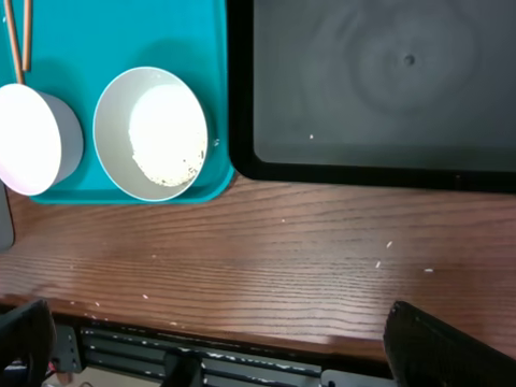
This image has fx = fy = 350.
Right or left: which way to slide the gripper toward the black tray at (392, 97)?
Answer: right
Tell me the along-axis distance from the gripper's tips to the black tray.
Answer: 20.8 cm
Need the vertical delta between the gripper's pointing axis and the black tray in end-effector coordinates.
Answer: up 2.6 cm
